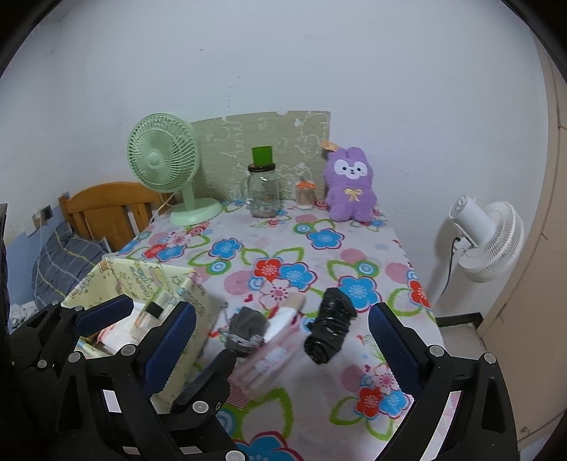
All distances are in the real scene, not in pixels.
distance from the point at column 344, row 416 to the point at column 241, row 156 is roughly 68.7 centimeters
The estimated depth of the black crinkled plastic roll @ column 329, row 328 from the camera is 25.0 centimeters.
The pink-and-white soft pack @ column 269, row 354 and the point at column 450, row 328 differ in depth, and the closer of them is the pink-and-white soft pack @ column 269, row 354.
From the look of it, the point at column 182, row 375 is 20.2 centimeters from the camera.
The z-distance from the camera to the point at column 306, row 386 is 21.1 centimeters.
